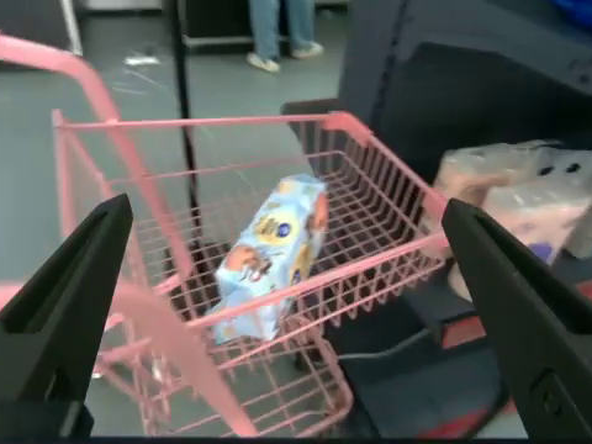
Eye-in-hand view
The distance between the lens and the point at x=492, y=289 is 11 centimeters.
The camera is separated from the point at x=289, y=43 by 245 centimeters.
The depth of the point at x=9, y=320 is 8 centimeters.
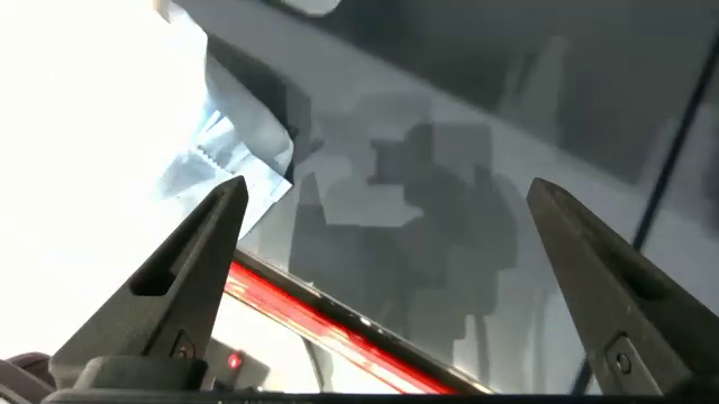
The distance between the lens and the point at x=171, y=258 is 9 centimeters.
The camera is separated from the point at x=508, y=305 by 19 centimeters.
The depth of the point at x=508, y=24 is 22 centimeters.
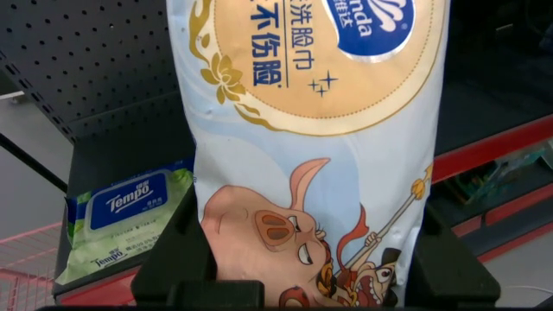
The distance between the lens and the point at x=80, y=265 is 34 centimeters.
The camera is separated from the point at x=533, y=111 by 48 centimeters.
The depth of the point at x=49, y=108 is 48 centimeters.
